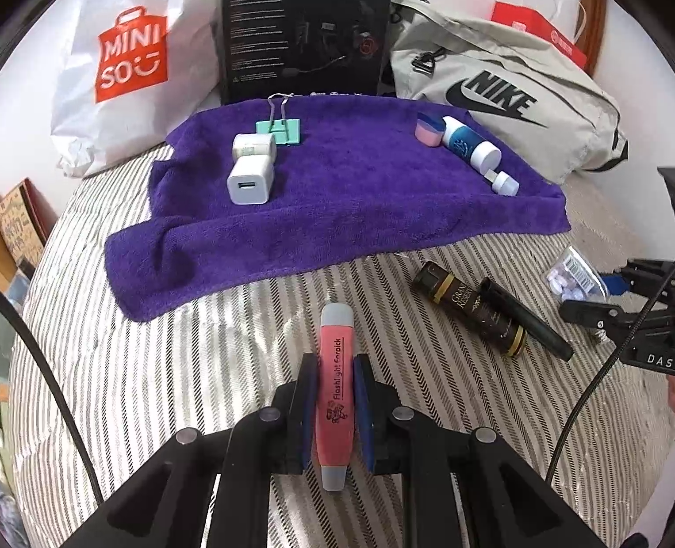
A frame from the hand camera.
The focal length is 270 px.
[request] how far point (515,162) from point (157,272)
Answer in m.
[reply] 0.327 meters
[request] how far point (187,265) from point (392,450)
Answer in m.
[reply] 0.127 meters
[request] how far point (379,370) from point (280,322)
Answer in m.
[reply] 0.056 meters
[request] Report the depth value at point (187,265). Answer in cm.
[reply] 12.8 centimeters
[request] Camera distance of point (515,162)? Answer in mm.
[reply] 229 millimeters
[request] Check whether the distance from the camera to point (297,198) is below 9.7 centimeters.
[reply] No
